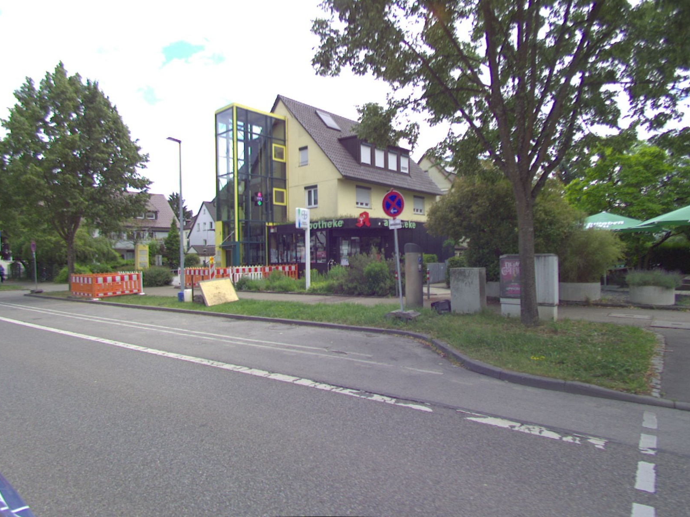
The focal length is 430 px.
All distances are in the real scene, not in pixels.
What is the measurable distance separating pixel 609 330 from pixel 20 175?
22268mm

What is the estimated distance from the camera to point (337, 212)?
25.3m

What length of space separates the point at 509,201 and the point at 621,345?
20.7ft

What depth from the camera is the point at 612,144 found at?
10557 millimetres

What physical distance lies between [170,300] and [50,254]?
24883 mm

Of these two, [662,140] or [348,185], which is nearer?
[662,140]

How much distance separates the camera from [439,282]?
23.8 m

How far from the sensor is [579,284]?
12.1 m

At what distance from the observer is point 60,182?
21.3 meters

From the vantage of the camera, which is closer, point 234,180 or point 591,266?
point 591,266

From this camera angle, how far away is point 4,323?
37.8 feet

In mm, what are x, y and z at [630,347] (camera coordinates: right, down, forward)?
(4278, 1292, 6668)

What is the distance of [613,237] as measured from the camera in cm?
1177

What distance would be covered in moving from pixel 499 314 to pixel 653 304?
180 inches

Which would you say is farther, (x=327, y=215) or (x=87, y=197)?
(x=327, y=215)

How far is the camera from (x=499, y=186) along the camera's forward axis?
1243cm

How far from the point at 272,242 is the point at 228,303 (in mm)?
12947

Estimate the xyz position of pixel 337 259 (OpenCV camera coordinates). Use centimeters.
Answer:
(-41, 3, 2375)

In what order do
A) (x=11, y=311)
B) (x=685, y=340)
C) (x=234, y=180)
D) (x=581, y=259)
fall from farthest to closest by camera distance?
(x=234, y=180) → (x=11, y=311) → (x=581, y=259) → (x=685, y=340)

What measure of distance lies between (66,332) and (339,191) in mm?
17708

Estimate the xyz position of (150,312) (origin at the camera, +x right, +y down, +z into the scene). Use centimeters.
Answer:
(-659, 176, 1431)

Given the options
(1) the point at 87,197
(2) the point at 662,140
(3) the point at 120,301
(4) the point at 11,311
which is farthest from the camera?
(1) the point at 87,197

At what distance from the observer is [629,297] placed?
13041mm
